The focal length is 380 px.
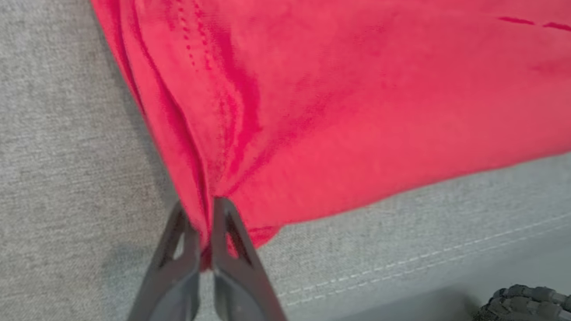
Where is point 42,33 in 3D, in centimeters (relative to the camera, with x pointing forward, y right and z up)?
(11.6, -8.1, 4.3)

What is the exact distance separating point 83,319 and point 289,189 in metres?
0.086

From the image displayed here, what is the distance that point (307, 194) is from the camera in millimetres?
149

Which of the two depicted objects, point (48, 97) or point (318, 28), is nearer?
point (48, 97)

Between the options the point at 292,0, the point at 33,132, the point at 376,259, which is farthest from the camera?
the point at 376,259

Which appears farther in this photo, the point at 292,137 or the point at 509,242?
the point at 509,242

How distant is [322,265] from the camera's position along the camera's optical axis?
16.0 cm

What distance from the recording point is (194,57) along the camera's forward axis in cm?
12.4

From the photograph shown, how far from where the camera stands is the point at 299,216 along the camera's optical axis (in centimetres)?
14.9

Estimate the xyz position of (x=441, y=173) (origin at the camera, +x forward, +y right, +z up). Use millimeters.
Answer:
(183, 68, -6)

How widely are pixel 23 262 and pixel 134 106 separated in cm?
6.2

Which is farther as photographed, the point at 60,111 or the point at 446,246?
the point at 446,246

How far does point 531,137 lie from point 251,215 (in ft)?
0.464

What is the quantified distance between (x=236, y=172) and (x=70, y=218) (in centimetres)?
5.7

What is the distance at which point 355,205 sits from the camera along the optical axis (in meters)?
0.163

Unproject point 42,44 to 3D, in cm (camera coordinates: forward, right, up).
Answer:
(11.6, -8.0, 3.9)

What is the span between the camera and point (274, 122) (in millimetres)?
142

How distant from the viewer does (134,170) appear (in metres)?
0.123

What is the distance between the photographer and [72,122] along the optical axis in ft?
0.383

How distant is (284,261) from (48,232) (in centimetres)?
8.8

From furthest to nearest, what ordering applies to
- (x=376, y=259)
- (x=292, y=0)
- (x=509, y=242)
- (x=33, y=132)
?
(x=509, y=242), (x=376, y=259), (x=292, y=0), (x=33, y=132)

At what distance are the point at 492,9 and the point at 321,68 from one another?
0.094m

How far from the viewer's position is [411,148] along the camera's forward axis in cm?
17.0
